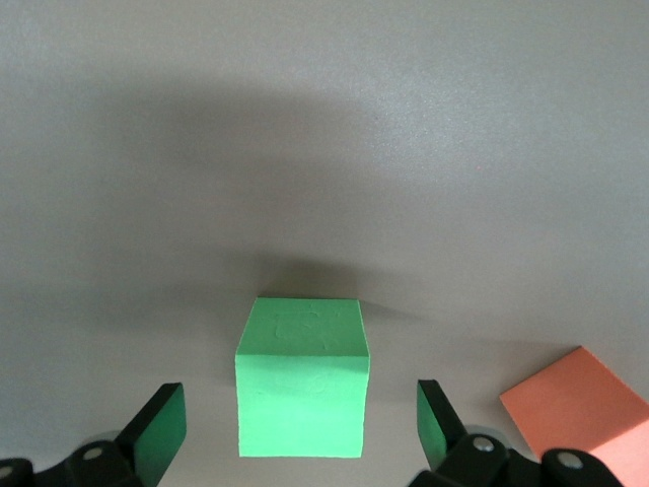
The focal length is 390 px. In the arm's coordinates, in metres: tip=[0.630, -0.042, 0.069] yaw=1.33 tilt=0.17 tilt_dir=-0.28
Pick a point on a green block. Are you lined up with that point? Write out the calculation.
Green block: at (302, 354)
Spot straight below the gripper: (303, 366)
Error right in the image: about 0.000 m
Error up in the image: about 0.005 m
Image right, in the arm's axes = (cos(yaw), sin(yaw)) = (cos(1.33), sin(1.33)) = (0.238, 0.971)
Image up, in the arm's axes = (-sin(yaw), cos(yaw)) = (-0.971, 0.238)
Move = error right * image right + error up * image up = 0.000 * (0.238, 0.971) + 0.005 * (-0.971, 0.238) = (-0.005, 0.001) m
New position = tip + move = (0.630, -0.042) + (-0.005, 0.001) = (0.625, -0.041) m
Length of the move = sqrt((-0.005)^2 + 0.001^2) = 0.005 m
Lined up (within 0.02 m)? 0.005 < 0.02, so yes
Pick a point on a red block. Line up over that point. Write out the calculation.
Red block: at (573, 405)
Spot straight below the gripper: (303, 366)
Error right in the image: about 0.148 m
Error up in the image: about -0.043 m
Image right, in the arm's axes = (cos(yaw), sin(yaw)) = (cos(1.33), sin(1.33)) = (0.238, 0.971)
Image up, in the arm's axes = (-sin(yaw), cos(yaw)) = (-0.971, 0.238)
Move = error right * image right + error up * image up = 0.148 * (0.238, 0.971) + (-0.043) * (-0.971, 0.238) = (0.077, 0.133) m
New position = tip + move = (0.630, -0.042) + (0.077, 0.133) = (0.707, 0.091) m
Length of the move = sqrt(0.077^2 + 0.133^2) = 0.154 m
Lined up before the move (within 0.02 m)? 0.154 >= 0.02, so no
